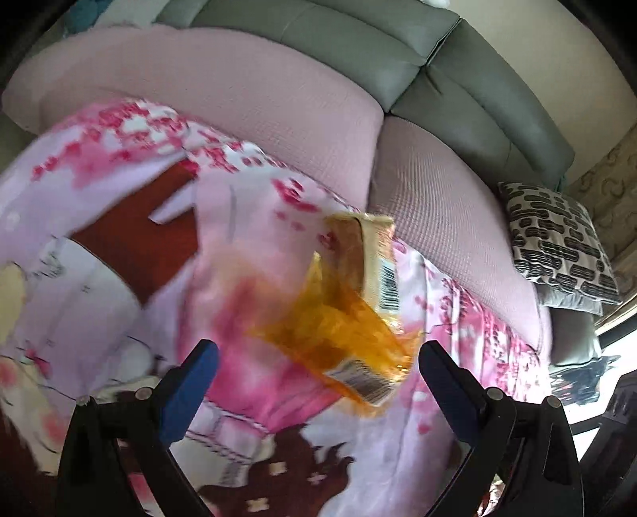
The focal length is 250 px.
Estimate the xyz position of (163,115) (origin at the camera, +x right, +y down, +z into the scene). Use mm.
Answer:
(-167, -172, 184)

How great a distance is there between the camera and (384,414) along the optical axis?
0.164 meters

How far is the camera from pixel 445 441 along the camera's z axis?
0.174m

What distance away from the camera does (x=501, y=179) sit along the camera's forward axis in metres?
0.618

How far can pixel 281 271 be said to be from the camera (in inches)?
6.70

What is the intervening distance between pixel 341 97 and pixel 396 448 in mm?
581

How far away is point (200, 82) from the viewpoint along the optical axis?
0.243 meters

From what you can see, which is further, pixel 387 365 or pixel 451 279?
pixel 451 279

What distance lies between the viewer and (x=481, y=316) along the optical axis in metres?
0.276

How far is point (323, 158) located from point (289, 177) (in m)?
0.096

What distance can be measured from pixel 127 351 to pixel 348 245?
16.6cm

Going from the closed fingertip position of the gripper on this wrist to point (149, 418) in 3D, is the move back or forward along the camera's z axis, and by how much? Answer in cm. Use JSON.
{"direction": "back", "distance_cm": 7.8}

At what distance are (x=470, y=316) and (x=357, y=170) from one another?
258 millimetres

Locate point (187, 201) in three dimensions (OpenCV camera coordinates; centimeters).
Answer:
(-9.5, -5.3, 15.5)

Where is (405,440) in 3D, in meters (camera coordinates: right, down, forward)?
(0.073, 0.139, 0.159)

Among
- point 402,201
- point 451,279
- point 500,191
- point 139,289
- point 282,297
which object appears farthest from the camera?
point 500,191

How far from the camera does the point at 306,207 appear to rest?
0.685 ft

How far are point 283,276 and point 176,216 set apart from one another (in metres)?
0.088

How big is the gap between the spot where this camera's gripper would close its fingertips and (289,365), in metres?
0.036

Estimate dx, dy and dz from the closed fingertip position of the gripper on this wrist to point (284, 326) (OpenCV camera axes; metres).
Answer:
(-0.019, -0.004, 0.010)

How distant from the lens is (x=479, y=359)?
0.777 feet

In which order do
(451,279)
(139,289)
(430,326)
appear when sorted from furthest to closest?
(451,279) → (430,326) → (139,289)

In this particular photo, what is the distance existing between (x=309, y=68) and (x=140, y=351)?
24.79 inches

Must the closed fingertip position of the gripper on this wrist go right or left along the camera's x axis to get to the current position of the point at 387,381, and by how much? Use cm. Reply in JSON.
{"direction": "right", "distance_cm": 4.1}

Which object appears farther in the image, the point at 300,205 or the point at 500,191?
the point at 500,191

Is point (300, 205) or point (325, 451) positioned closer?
point (325, 451)

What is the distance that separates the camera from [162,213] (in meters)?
0.142
